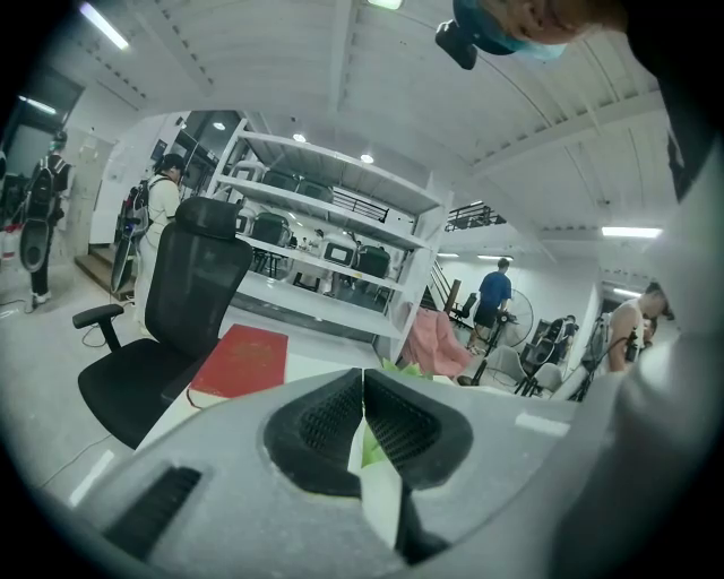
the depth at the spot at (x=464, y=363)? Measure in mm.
About 1514 mm.

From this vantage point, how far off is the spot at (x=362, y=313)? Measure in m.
I'd say 1.80 m.

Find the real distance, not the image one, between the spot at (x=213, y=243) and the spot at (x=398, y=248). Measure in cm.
That's roughly 184 cm.

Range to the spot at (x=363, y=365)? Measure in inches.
64 in from the camera.

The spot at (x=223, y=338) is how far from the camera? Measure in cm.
34 cm from the camera.

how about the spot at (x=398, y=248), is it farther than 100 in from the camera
Nope.

